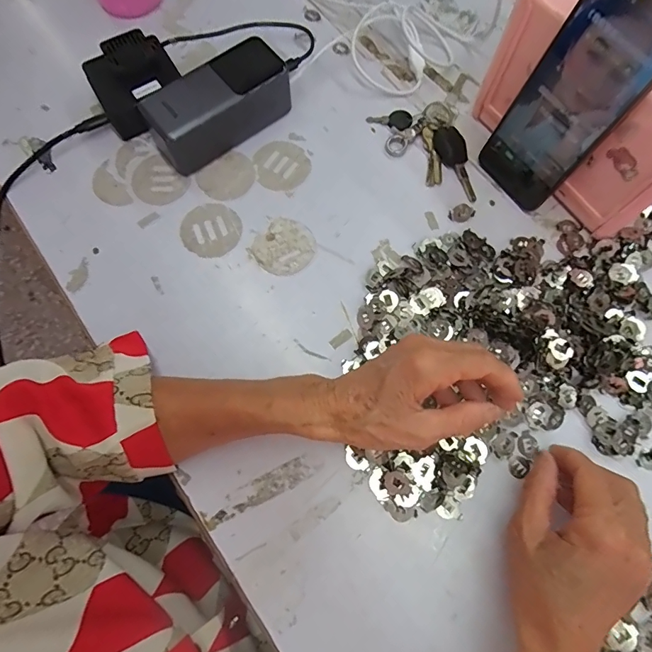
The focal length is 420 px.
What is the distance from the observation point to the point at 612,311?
353 mm

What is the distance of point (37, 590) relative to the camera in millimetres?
234

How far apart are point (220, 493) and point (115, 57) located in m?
0.404

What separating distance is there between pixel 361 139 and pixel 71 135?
0.910 ft

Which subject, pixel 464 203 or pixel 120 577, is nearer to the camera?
pixel 120 577

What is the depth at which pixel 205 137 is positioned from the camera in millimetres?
372

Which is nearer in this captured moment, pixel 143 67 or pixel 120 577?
pixel 120 577

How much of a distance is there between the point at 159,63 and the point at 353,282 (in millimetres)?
275

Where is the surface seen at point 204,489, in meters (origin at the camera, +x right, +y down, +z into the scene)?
(-0.092, 0.123, 0.316)

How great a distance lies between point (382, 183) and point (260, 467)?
276 millimetres

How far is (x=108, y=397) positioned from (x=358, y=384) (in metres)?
0.167

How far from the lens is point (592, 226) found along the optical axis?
377mm

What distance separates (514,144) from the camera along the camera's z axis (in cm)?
36.6

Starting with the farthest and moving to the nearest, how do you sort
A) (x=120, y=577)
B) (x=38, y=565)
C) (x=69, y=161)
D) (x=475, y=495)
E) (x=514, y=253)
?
(x=69, y=161) → (x=514, y=253) → (x=475, y=495) → (x=120, y=577) → (x=38, y=565)

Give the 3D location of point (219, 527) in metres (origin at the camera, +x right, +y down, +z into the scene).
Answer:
(-0.078, 0.148, 0.308)

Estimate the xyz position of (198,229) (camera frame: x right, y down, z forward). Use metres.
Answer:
(-0.116, -0.088, 0.383)

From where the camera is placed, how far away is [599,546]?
0.790ft

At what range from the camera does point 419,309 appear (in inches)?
13.97

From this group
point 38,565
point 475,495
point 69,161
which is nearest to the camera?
point 38,565

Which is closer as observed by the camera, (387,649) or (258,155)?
(387,649)

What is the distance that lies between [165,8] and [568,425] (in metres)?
0.595

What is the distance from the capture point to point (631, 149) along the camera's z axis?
0.312 metres

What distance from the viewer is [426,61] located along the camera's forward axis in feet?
1.446
